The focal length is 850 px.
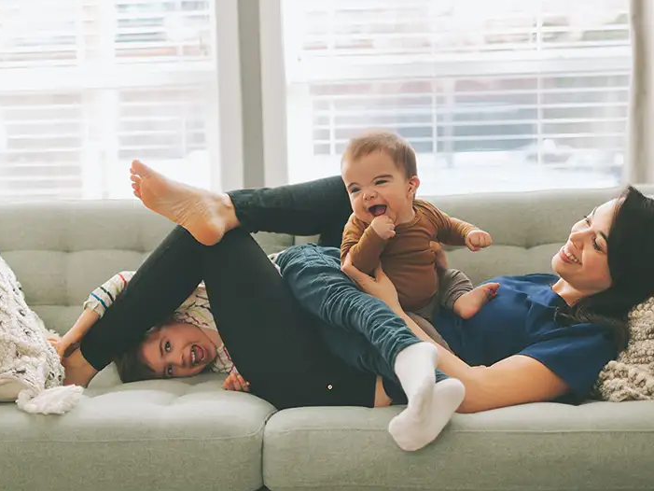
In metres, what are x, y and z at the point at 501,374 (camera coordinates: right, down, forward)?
(0.36, 0.27, 1.77)

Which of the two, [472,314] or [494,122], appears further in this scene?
[494,122]

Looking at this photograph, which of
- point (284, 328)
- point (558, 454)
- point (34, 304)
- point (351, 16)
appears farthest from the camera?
point (351, 16)

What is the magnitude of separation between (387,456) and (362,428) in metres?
0.07

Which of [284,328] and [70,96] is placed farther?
[70,96]

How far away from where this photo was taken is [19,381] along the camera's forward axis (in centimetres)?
178

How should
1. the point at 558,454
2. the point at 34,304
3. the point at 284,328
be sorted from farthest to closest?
1. the point at 34,304
2. the point at 284,328
3. the point at 558,454

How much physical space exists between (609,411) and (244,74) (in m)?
1.82

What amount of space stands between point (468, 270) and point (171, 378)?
84cm

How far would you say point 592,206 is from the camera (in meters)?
2.38

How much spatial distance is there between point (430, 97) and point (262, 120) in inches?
23.6

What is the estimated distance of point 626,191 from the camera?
6.15ft

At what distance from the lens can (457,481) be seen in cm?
162

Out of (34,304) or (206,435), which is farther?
(34,304)

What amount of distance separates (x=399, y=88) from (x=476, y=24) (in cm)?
34

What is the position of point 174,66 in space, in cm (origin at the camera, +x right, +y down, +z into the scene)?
(-55, -65, 307)

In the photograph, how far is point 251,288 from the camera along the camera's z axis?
1.92 m

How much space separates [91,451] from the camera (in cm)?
166

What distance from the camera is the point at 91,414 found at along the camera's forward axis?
1712 mm

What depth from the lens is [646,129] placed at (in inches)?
109

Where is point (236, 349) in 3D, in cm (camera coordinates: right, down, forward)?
(-20, 23, 191)

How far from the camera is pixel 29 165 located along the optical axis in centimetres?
313

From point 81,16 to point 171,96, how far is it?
42 cm
